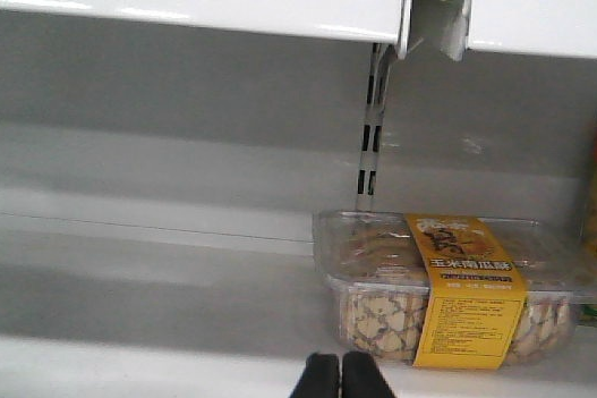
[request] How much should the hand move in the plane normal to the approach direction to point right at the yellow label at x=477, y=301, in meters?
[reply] 0.105 meters to the right; 0.108 meters down
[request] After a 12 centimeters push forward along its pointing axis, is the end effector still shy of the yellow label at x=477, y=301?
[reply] yes
